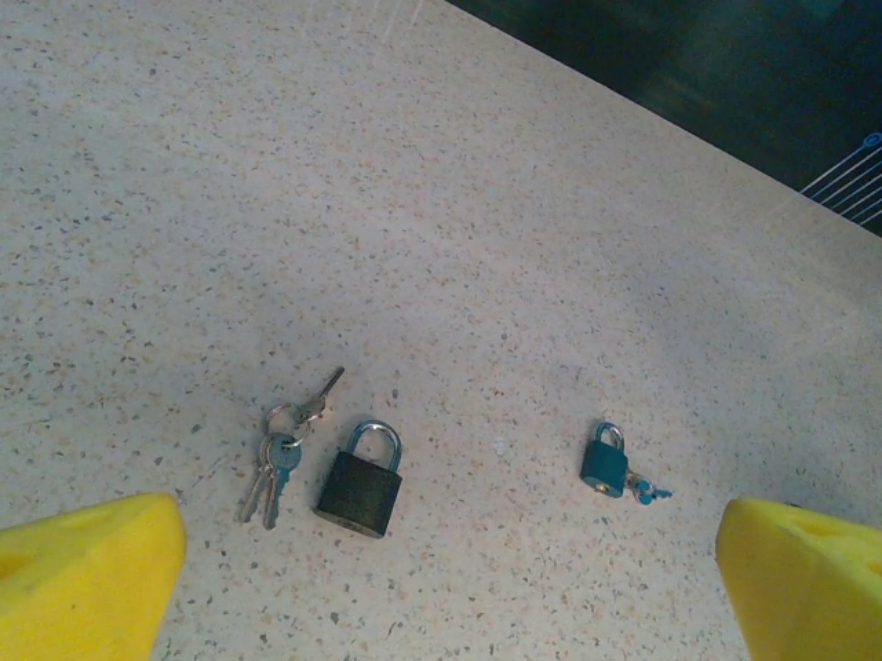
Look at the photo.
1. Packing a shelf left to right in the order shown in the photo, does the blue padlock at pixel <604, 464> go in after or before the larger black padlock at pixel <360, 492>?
after
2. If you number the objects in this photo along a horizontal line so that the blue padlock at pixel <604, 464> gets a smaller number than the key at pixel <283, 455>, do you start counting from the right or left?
right
